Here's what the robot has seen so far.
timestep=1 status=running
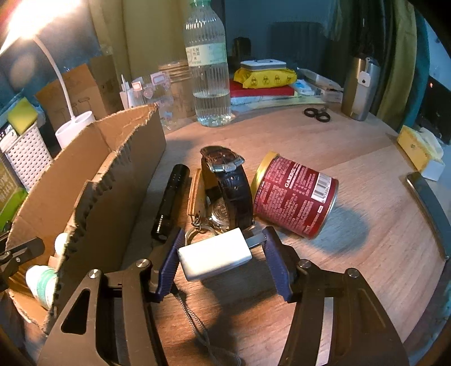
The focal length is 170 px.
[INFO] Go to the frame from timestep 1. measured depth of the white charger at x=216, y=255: 9.6 centimetres.
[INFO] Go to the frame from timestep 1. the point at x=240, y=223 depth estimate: 12.8 centimetres.
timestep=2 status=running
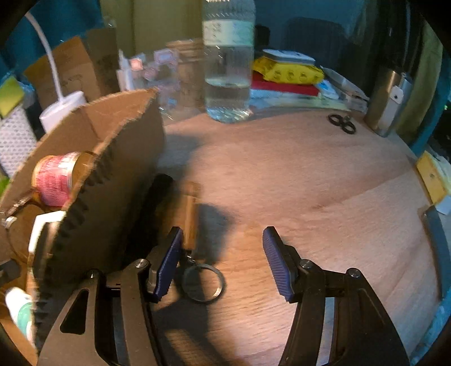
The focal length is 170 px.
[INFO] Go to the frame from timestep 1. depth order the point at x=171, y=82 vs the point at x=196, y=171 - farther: The point at x=171, y=82.
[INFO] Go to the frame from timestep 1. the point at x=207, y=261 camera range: 9.4 centimetres.
